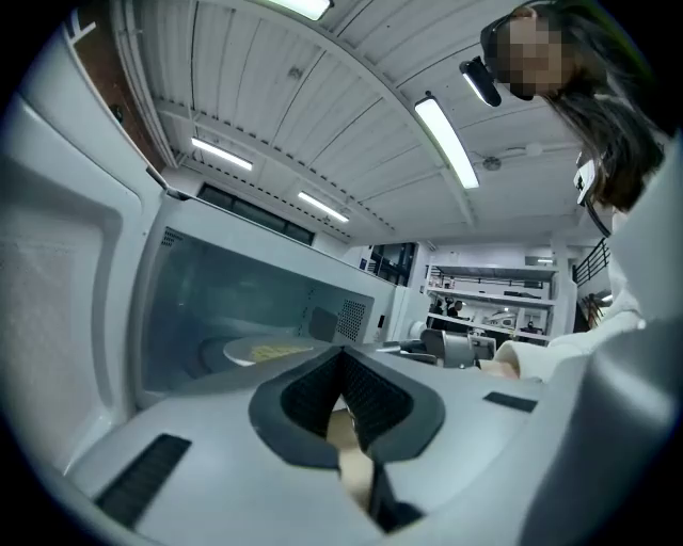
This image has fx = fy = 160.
Tell me how far into the scene pixel (364,307) sits, measured from the camera. Give it in feet. Leave out the unit.
0.9
Depth of pixel (256,191) from the viewer? Give it in feet. Leave out the unit.
11.5
Which is closer: pixel (275,222), pixel (321,261)?
pixel (321,261)
Pixel (372,138) nearer to the lens than pixel (470,166)? Write 1 for yes and 0 for no.
0
